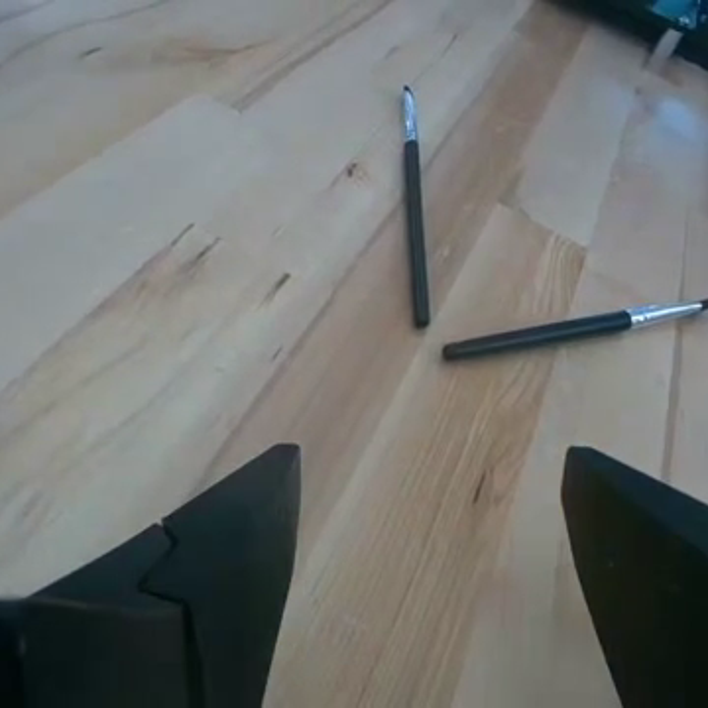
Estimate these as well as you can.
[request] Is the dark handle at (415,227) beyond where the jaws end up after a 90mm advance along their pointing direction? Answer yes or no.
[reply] yes
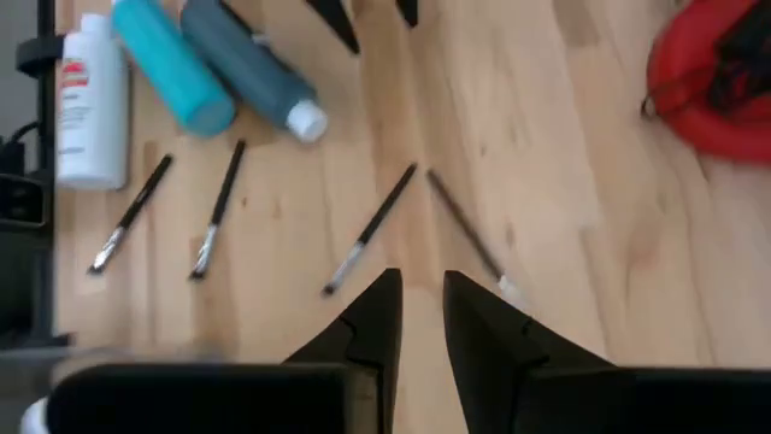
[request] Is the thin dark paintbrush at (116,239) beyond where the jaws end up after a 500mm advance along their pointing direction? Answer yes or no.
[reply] no
